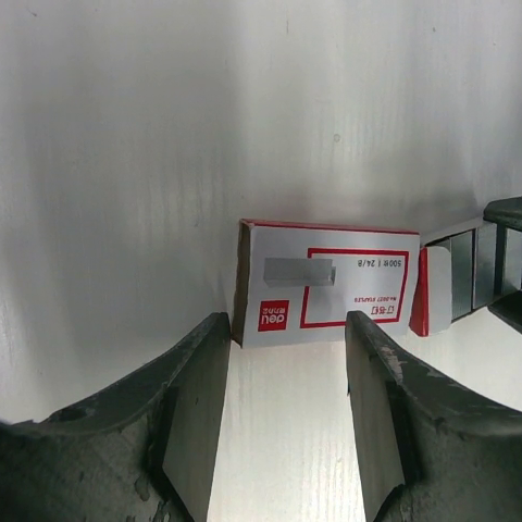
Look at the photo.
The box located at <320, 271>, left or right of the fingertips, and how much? 1.1 cm to the right
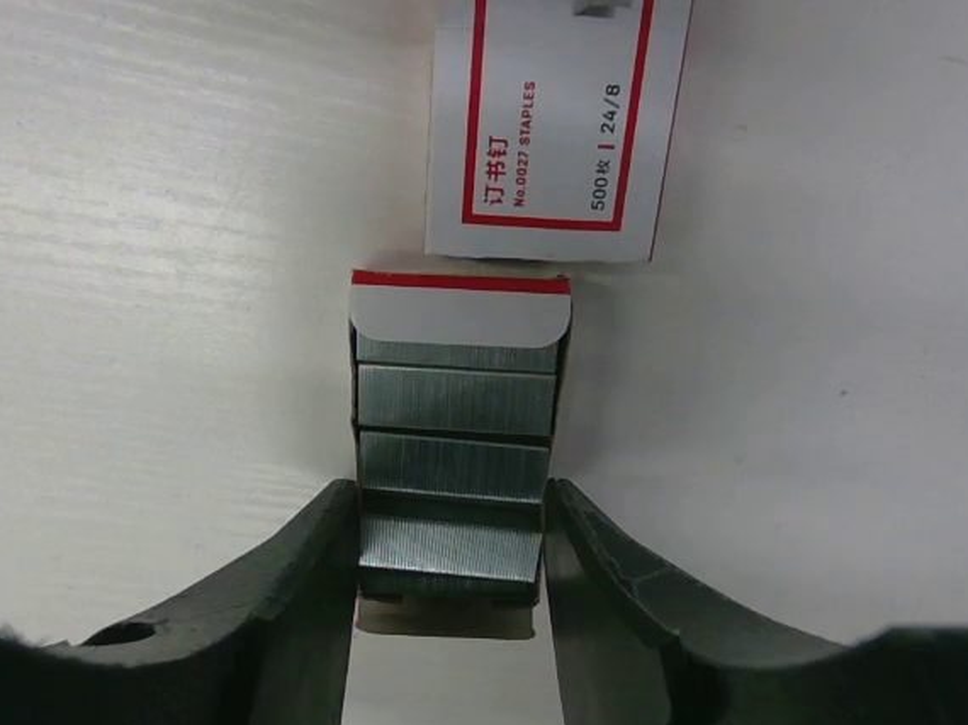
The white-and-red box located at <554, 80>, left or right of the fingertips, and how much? 1.6 cm to the right
